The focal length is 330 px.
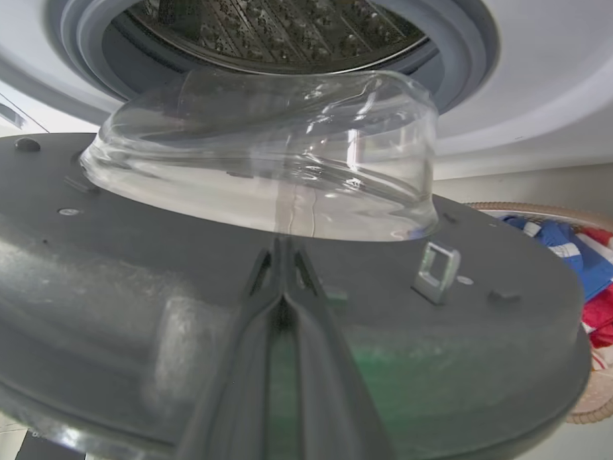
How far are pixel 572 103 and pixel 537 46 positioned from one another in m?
0.094

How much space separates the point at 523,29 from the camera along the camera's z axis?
0.194 meters

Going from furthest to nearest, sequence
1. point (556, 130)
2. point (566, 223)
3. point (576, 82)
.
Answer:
point (566, 223), point (556, 130), point (576, 82)

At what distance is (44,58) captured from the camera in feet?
0.760

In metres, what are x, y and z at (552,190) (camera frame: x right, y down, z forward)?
(0.368, -0.059, 0.512)

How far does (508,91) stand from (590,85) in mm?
53

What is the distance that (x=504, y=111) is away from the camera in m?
0.318

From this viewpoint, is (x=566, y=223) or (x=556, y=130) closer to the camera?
(x=556, y=130)

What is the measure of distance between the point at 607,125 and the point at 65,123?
0.551 metres

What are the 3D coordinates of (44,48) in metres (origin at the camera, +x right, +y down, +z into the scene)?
(-0.191, -0.133, 0.216)

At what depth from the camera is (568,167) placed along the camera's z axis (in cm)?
49.5

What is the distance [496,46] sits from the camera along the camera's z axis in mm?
214

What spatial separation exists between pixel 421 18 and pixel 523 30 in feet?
0.207

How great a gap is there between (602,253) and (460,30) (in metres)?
0.370

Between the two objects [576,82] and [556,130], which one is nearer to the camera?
[576,82]

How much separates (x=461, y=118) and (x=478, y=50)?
0.130 meters

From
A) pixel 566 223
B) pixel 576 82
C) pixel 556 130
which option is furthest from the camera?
pixel 566 223

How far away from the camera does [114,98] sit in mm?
319

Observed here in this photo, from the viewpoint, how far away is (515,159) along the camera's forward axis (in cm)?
44.0

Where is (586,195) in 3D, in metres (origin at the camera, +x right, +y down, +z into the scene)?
(0.391, -0.048, 0.477)

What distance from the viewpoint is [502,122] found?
0.343 meters

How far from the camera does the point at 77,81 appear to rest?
278 mm
